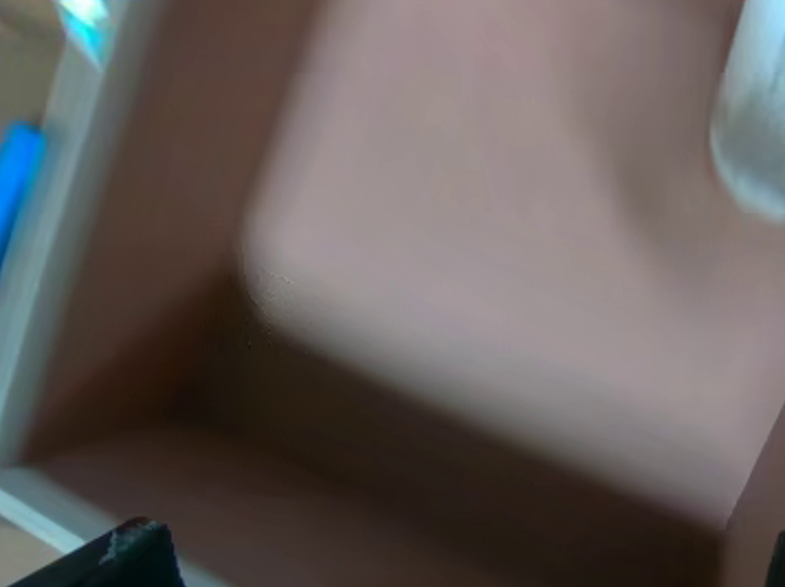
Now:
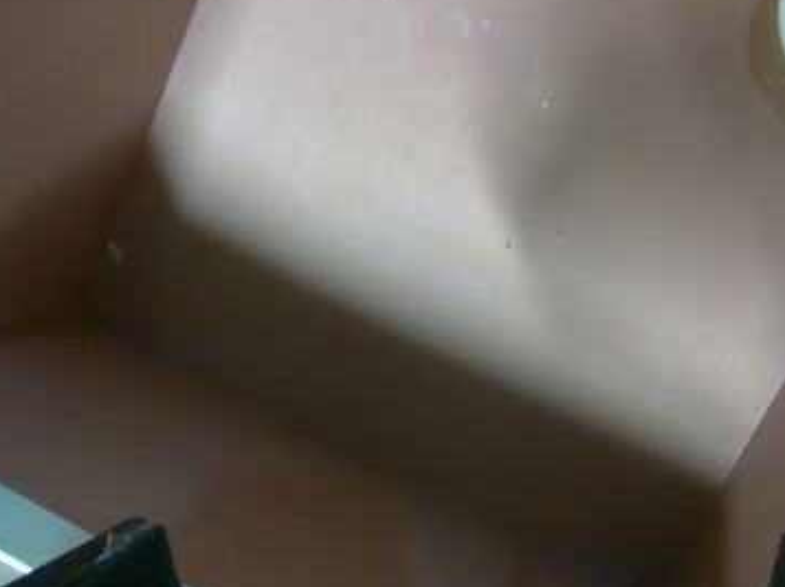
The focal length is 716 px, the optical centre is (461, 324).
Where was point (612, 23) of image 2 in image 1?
[594, 150]
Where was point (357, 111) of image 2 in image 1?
[395, 233]
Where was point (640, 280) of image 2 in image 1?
[636, 357]
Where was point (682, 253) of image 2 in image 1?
[670, 333]
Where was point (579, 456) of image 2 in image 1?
[596, 511]
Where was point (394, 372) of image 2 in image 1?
[436, 444]
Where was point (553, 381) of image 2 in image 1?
[568, 447]
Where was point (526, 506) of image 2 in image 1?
[554, 557]
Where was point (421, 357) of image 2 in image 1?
[457, 430]
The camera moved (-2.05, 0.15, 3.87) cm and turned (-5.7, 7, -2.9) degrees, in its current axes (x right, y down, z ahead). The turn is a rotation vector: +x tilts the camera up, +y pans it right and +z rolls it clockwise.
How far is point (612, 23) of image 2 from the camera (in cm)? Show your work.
Match in image 1: (594, 150)
Lens distortion: small
Corrected for the turn = (594, 150) rotated by (5.7, -7, 2.9) degrees = (518, 81)
Parallax in x = 518 - 612 = -94 px
Pixels from centre = 518 - 461 = 57 px
Depth = (focal length * move right - pixels from centre * move ahead) / parallax = (716 * (-2.05) - 57 * 3.87) / (-94) = (-1467.8 - 220.59) / (-94) = -1688.39 / (-94) = 18.0 cm
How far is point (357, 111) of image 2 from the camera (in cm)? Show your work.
Match in image 1: (395, 233)
Lens distortion: small
Corrected for the turn = (395, 233) rotated by (5.7, -7, 2.9) degrees = (310, 151)
Parallax in x = 310 - 357 = -47 px
Pixels from centre = 310 - 461 = -151 px
Depth = (focal length * move right - pixels from centre * move ahead) / parallax = (716 * (-2.05) - (-151) * 3.87) / (-47) = (-1467.8 - (-584.37)) / (-47) = -883.43 / (-47) = 18.8 cm
